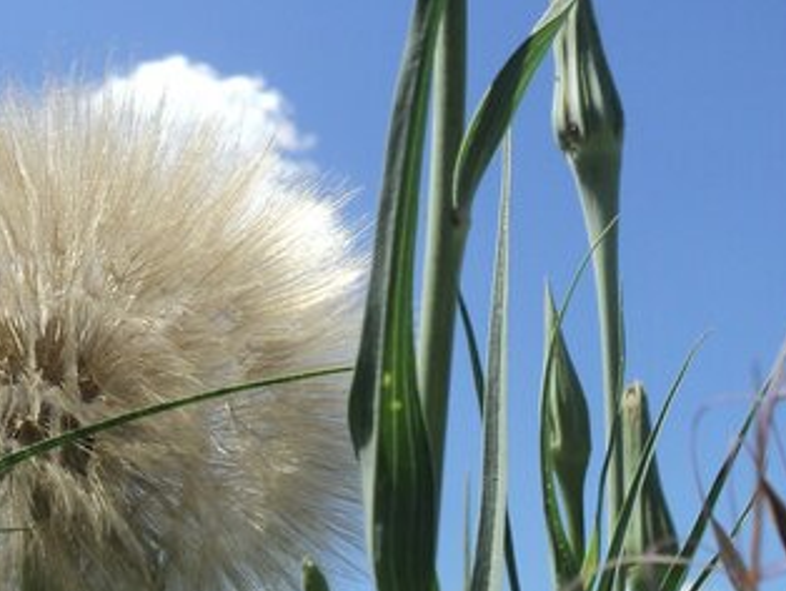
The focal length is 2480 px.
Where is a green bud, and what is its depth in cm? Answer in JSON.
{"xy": [564, 426], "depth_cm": 44.2}
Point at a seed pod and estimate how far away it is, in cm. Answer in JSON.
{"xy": [581, 78], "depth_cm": 49.3}
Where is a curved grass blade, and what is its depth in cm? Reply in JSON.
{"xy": [531, 56], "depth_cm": 34.5}
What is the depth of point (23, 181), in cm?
47.8
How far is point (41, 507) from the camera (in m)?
0.452
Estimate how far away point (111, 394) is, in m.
0.465
